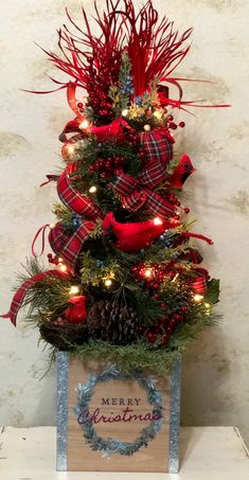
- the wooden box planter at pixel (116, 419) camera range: 4.0 ft
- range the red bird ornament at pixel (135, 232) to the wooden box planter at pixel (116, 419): 0.9 ft
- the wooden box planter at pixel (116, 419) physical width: 0.6 ft
